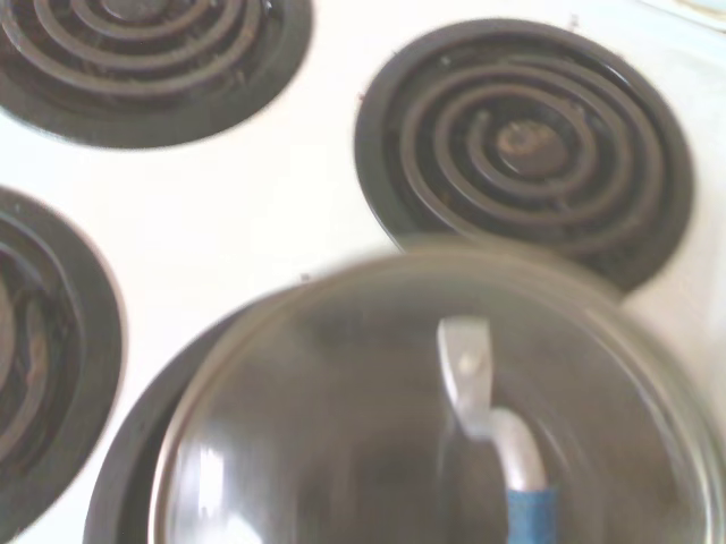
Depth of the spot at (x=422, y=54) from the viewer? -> About 38.2 cm
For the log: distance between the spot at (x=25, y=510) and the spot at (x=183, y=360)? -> About 8.4 cm
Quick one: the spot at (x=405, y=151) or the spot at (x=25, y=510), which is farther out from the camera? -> The spot at (x=405, y=151)
